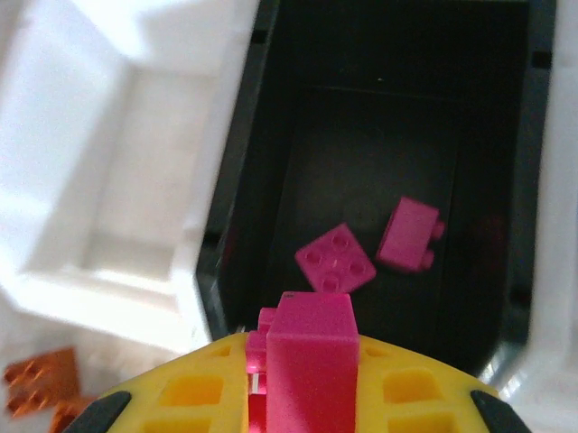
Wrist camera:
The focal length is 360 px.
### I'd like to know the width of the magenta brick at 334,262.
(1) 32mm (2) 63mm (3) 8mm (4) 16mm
1

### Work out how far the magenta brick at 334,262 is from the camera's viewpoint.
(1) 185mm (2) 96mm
1

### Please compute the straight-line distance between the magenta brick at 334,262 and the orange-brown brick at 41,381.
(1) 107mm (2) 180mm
2

